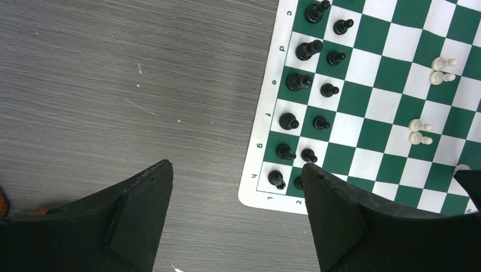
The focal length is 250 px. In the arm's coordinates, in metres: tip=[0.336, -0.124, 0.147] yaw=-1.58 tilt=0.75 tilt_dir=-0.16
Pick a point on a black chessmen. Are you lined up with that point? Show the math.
Black chessmen: at (308, 49)
Spot straight below the gripper: (221, 138)
Error right in the picture ≈ 0.085 m
Error up in the picture ≈ 0.093 m
Picture right, in the arm's axes = (cos(yaw), sin(yaw)) = (cos(-1.58), sin(-1.58)) = (-0.009, -1.000)
Picture up, in the arm's axes = (-sin(yaw), cos(yaw)) = (1.000, -0.009)
Move = error right · picture right + error up · picture up = 0.085 · (-0.009, -1.000) + 0.093 · (1.000, -0.009) = (0.092, -0.086) m
Target = tip + move = (0.336, -0.124) + (0.092, -0.086) = (0.428, -0.210) m
Distance to move = √(0.092² + (-0.086)²) = 0.126 m
Lined up (within 0.02 m)? 0.126 ≥ 0.02, so no
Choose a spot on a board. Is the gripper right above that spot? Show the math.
Board: at (405, 32)
Spot straight below the gripper: (221, 138)
Error right in the picture ≈ 0.211 m
Error up in the picture ≈ 0.122 m
Picture right, in the arm's axes = (cos(yaw), sin(yaw)) = (cos(-1.58), sin(-1.58)) = (-0.009, -1.000)
Picture up, in the arm's axes = (-sin(yaw), cos(yaw)) = (1.000, -0.009)
Move = error right · picture right + error up · picture up = 0.211 · (-0.009, -1.000) + 0.122 · (1.000, -0.009) = (0.120, -0.212) m
Target = tip + move = (0.336, -0.124) + (0.120, -0.212) = (0.456, -0.336) m
Distance to move = √(0.120² + (-0.212)²) = 0.244 m
Lined up (within 0.02 m)? 0.244 ≥ 0.02, so no
